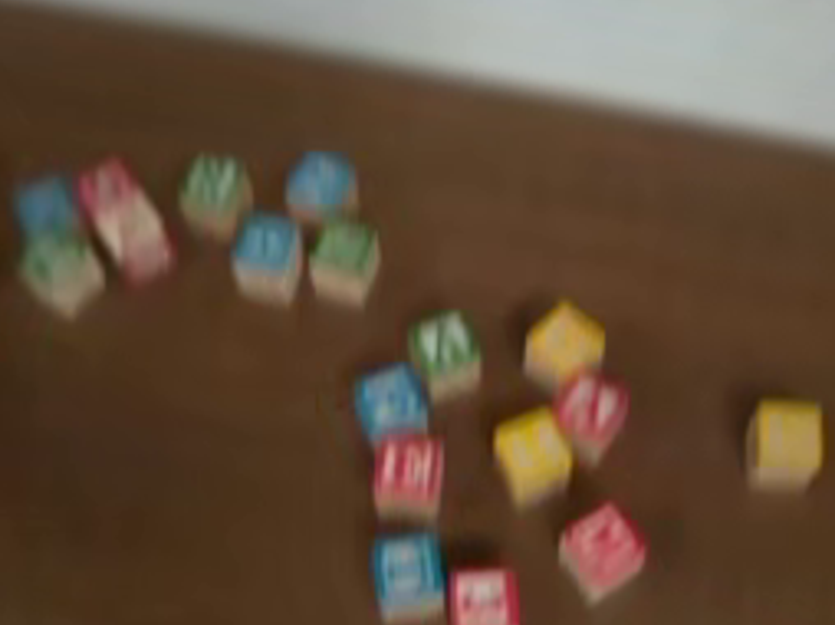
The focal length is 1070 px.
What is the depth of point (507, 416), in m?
0.57
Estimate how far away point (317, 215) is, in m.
0.60
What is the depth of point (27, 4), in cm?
71.9
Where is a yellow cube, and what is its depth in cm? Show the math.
Pixel: (534, 458)
Edge pixels: (519, 416), (549, 496)
Size in the image = √((549 - 519)² + (496 - 416)²) = 85 px
True size ≈ 4.3 cm
Distance = focal length × true size / size in the image = 1070 × 4.3 / 85 = 54.1 cm
